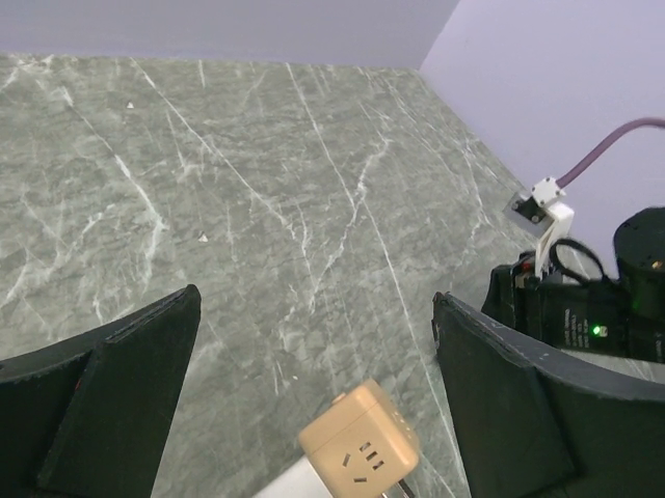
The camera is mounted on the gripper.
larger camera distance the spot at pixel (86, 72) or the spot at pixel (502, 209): spot at pixel (502, 209)
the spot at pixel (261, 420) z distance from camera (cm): 31.6
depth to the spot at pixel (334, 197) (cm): 50.8
